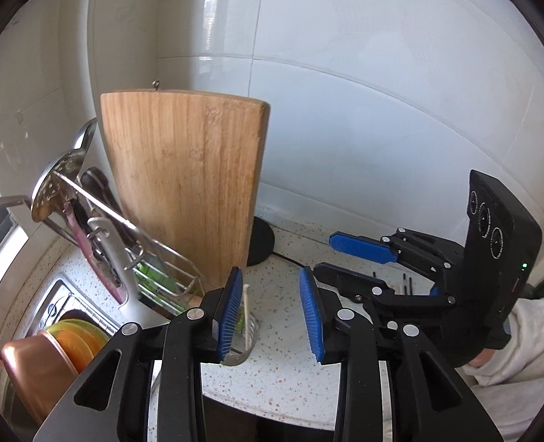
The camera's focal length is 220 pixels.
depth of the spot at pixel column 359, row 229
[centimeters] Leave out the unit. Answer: 56.0
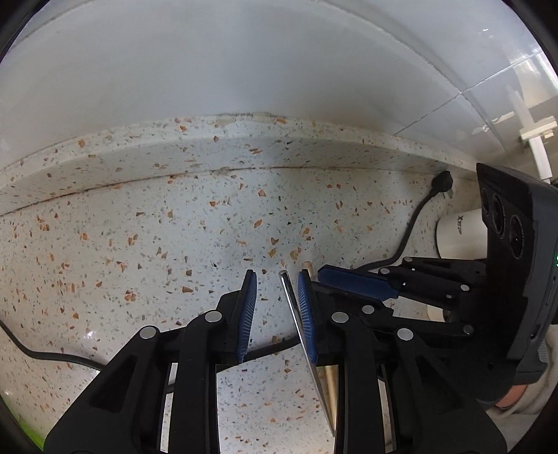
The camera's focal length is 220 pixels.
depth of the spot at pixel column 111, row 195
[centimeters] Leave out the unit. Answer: 12.1
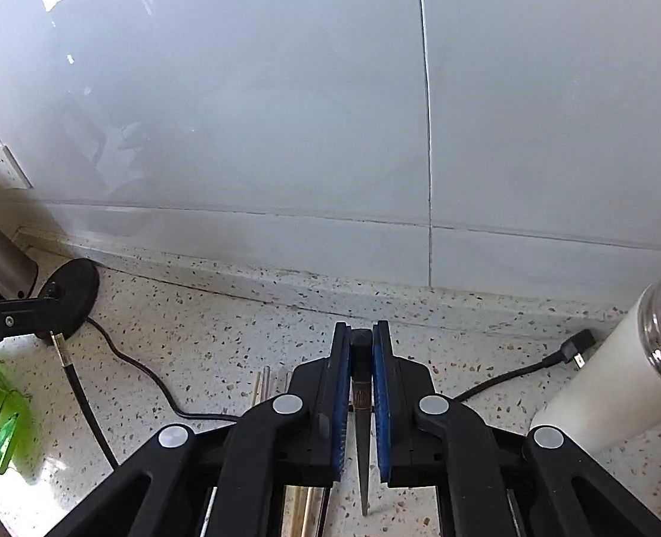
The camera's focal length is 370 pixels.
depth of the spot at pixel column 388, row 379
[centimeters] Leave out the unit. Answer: 9.1
